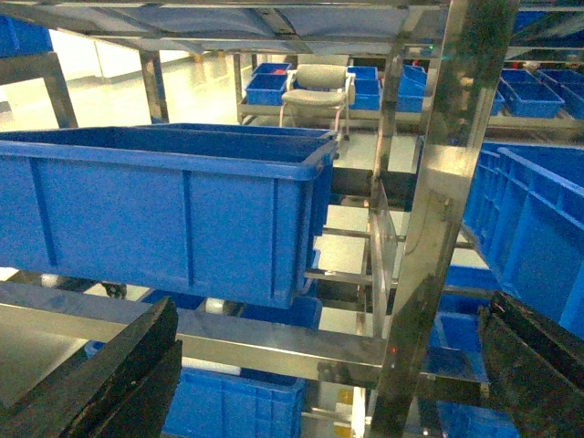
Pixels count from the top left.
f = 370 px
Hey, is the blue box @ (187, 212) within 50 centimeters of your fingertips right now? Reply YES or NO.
YES.
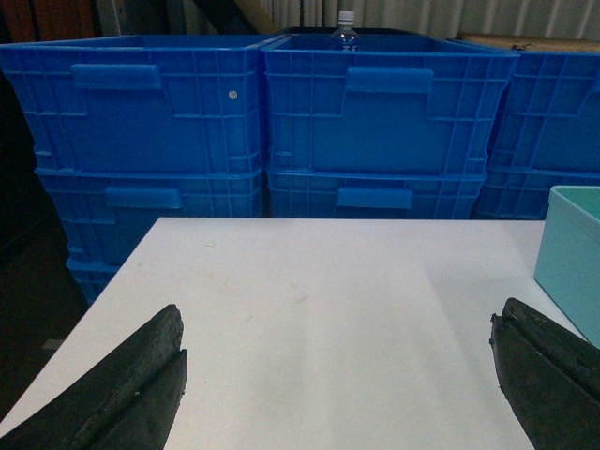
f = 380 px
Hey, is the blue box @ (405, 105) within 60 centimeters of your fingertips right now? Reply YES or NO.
YES.
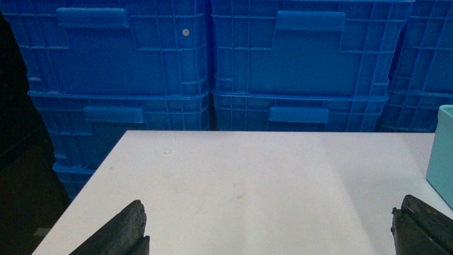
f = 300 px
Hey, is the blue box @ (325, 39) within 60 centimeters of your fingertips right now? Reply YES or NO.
YES.
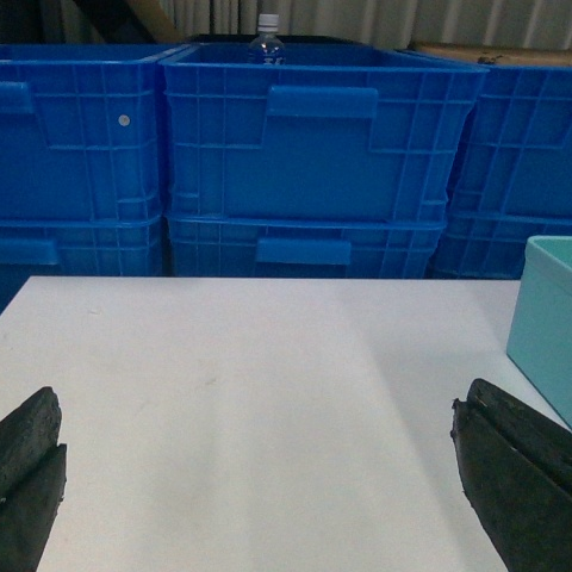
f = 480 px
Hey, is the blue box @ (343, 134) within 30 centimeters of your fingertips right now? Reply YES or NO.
NO.
